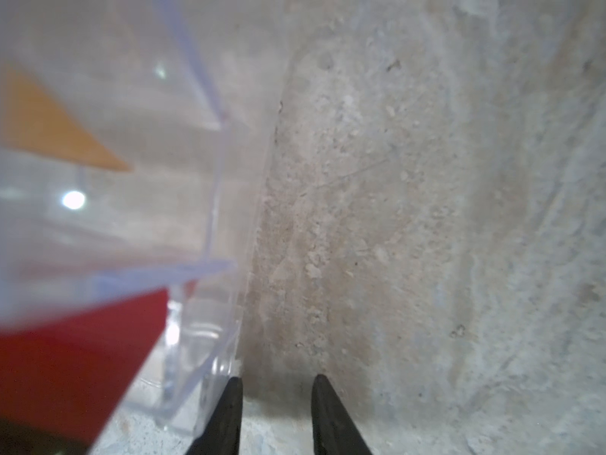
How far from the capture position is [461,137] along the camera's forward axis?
0.300 feet

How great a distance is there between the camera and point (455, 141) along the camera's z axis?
3.59 inches

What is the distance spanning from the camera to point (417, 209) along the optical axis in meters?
0.093

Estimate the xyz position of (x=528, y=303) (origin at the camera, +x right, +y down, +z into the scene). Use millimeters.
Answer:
(77, 25, 97)

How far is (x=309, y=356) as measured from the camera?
9.5 centimetres

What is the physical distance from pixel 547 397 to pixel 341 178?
0.105 metres

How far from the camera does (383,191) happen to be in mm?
92

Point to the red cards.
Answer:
[39,355]

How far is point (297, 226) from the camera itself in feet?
0.299

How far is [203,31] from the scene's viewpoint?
8.4cm

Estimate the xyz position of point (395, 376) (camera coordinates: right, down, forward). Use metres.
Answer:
(0.034, 0.052, 0.097)

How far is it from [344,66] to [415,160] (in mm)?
37

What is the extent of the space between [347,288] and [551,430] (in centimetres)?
9.0

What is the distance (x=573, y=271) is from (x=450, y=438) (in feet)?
0.230

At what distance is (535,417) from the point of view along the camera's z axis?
0.330ft
